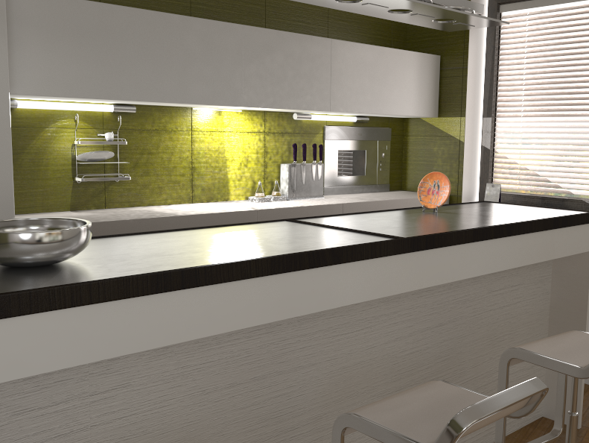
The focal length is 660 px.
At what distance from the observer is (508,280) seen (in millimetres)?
3141

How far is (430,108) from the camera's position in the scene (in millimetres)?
4616

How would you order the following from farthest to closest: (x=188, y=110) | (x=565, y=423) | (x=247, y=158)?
(x=247, y=158) → (x=188, y=110) → (x=565, y=423)

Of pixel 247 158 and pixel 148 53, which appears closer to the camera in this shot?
pixel 148 53

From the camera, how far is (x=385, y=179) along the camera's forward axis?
486 centimetres

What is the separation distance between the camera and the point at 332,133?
4469 mm

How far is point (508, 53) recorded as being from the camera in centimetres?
445

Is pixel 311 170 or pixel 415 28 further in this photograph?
pixel 415 28

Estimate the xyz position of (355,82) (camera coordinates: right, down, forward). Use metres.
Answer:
(0.38, -0.87, 4.12)

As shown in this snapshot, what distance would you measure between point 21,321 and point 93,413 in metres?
0.47

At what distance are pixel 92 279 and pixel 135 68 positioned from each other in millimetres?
1799

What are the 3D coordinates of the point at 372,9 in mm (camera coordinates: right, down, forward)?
(312, -844, 2620)

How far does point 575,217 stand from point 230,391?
1.90m

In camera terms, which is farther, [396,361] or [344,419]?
[396,361]

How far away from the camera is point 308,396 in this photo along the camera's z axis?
236cm

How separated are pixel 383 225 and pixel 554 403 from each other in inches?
63.7

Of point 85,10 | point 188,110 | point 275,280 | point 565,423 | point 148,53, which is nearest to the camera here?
point 275,280

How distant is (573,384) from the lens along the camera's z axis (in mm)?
2365

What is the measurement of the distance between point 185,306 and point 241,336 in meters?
0.43

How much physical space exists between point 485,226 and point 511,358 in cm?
56

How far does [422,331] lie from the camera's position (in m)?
2.75

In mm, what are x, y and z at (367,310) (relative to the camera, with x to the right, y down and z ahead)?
(279, 340, 2509)

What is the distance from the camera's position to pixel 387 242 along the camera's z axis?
2227mm
